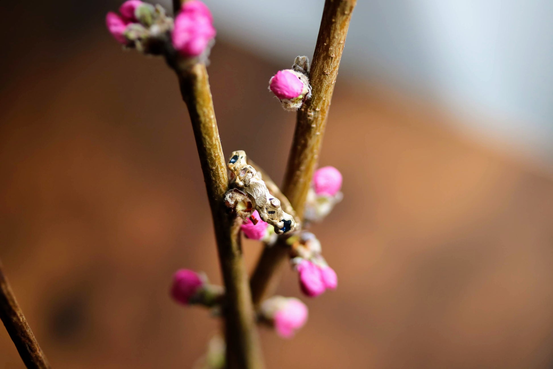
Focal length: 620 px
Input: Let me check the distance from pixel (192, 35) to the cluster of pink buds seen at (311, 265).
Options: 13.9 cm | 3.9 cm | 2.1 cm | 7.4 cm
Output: 7.4 cm
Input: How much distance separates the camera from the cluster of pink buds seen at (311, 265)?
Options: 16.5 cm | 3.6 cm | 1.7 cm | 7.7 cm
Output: 16.5 cm
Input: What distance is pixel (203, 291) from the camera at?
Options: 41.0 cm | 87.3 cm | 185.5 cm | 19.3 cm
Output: 19.3 cm
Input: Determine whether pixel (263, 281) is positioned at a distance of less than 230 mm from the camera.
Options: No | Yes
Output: Yes
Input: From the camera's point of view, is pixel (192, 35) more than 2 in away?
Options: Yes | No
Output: Yes
